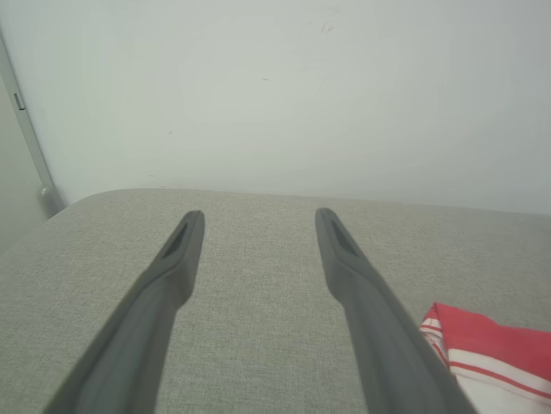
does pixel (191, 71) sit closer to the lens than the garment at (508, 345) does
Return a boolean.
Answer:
False
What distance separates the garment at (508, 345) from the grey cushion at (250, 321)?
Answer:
About 217 millimeters
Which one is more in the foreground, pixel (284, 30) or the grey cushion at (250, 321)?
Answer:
The grey cushion at (250, 321)
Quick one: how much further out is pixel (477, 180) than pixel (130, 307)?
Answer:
About 549 millimeters
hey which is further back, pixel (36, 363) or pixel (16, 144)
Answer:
Pixel (16, 144)
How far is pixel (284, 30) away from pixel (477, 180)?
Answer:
About 518 millimeters
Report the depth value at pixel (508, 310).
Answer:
About 264 millimeters
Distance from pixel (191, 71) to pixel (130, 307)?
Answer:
About 587 millimeters
